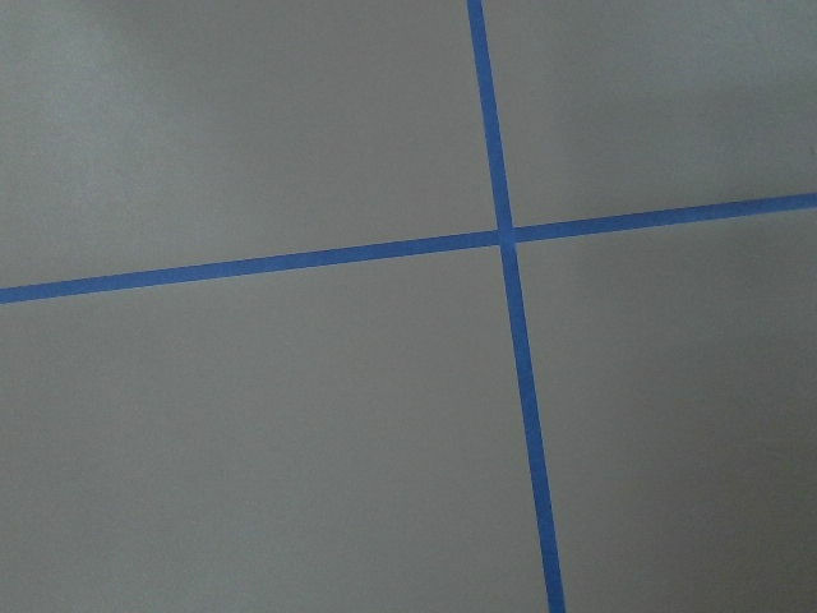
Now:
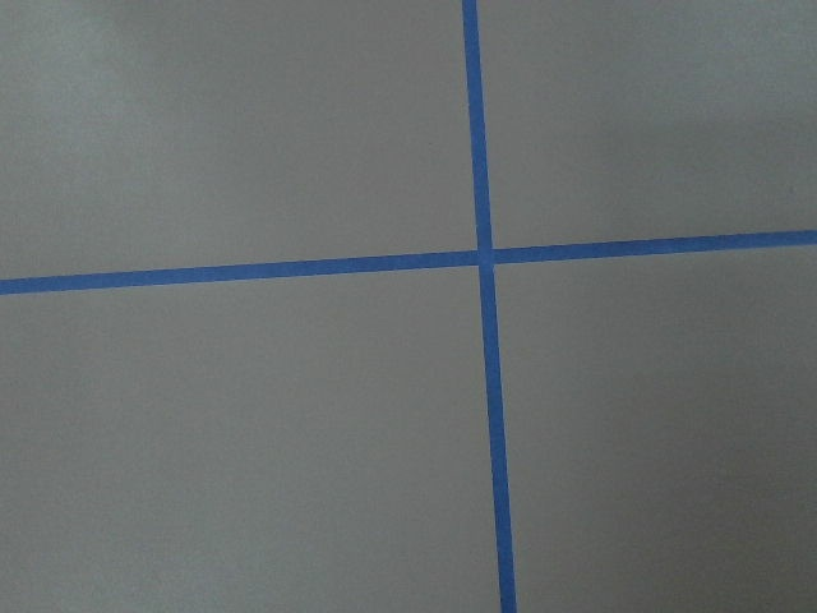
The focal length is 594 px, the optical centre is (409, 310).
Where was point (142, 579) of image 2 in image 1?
[163, 595]
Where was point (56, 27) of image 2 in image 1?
[65, 36]
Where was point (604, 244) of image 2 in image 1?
[627, 216]
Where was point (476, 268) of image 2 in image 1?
[497, 248]
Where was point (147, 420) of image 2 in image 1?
[164, 424]
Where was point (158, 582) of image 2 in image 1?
[180, 598]
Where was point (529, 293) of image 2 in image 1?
[553, 270]
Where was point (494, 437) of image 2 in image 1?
[528, 422]
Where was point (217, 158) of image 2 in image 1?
[229, 154]
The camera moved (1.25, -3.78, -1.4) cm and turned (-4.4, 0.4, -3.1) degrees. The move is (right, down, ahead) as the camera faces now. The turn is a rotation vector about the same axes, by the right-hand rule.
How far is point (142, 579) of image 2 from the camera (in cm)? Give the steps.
Same point in image 1: (163, 595)
Lens distortion: small
With the camera's turn undone = (163, 595) rotated by (4.4, -0.4, 3.1) degrees = (153, 528)
Disparity in y = 528 - 579 = -51 px
Pixels from centre = 528 - 310 = 218 px
Depth = (focal length × move down - pixels from centre × move ahead) / disparity = (594 × (-3.78) - 218 × (-1.4)) / (-51) = (-2245.32 - (-305.2)) / (-51) = -1940.12 / (-51) = 38.0 cm
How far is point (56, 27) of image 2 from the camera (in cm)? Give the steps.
Same point in image 1: (65, 36)
Lens distortion: small
With the camera's turn undone = (65, 36) rotated by (4.4, -0.4, 3.1) degrees = (62, -42)
Disparity in y = -42 - 27 = -69 px
Pixels from centre = -42 - 310 = -352 px
Depth = (focal length × move down - pixels from centre × move ahead) / disparity = (594 × (-3.78) - (-352) × (-1.4)) / (-69) = (-2245.32 - 492.8) / (-69) = -2738.12 / (-69) = 39.7 cm
